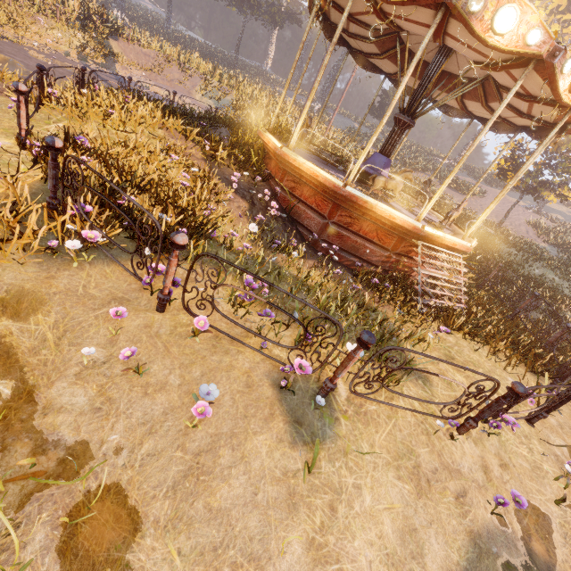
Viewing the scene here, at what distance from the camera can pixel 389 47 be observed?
896cm

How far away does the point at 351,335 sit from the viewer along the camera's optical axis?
4.49m

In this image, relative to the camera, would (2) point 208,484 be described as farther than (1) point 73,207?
No

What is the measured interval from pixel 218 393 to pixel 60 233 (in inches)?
98.4

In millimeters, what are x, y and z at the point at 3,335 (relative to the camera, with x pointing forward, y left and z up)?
(2264, 2239, -400)

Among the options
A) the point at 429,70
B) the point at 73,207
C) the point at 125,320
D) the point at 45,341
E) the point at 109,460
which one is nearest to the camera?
the point at 109,460

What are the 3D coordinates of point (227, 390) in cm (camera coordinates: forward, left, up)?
(272, 55, -100)

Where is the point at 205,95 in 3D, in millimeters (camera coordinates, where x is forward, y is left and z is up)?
(20594, 5760, 13740)

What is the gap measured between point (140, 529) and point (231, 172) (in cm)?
753

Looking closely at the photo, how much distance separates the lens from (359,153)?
19.9 metres

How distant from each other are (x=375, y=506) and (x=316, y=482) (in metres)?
0.56

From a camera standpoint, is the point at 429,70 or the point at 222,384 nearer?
the point at 222,384

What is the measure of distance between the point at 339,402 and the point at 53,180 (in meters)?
4.16

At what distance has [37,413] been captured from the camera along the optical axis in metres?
1.99

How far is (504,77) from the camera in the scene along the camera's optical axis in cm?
634

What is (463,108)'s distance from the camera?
9.95m

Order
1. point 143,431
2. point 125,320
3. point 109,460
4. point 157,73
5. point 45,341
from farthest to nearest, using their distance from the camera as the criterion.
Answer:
point 157,73 > point 125,320 > point 45,341 > point 143,431 > point 109,460

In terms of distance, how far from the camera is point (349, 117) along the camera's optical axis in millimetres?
51594

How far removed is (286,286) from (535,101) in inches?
287

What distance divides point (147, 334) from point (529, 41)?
7.43 meters

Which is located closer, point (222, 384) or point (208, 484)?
point (208, 484)

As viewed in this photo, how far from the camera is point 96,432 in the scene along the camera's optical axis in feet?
6.70

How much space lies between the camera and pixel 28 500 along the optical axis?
5.42 ft
